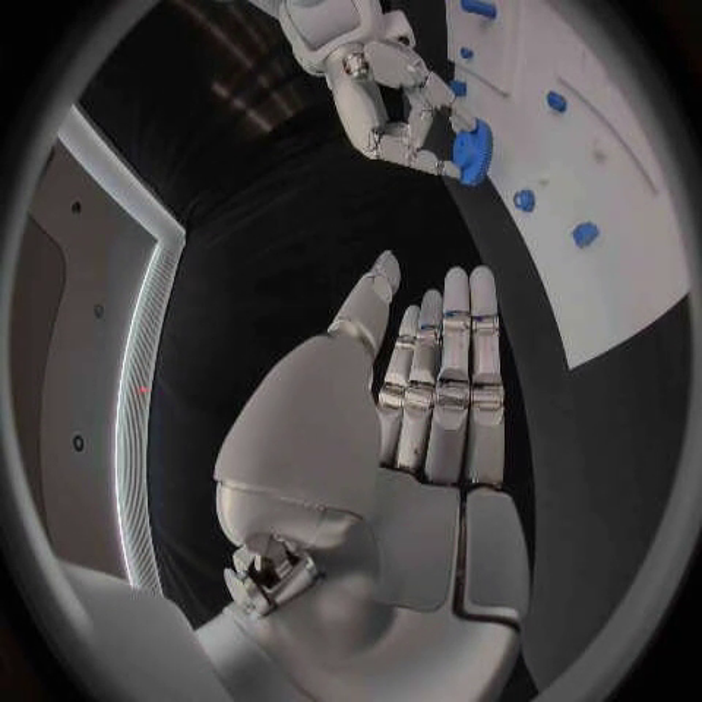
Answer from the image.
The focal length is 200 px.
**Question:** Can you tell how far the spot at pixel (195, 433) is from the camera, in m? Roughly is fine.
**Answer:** Maybe 0.65 metres.

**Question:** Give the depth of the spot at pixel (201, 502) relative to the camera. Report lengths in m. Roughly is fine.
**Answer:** About 0.58 metres.

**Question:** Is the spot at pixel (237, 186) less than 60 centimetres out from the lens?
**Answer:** no

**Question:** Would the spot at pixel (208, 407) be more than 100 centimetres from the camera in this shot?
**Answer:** no

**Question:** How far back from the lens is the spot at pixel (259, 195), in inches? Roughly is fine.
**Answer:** 37 inches from the camera.

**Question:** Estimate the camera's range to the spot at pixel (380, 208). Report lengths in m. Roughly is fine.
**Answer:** Somewhere near 0.70 metres.

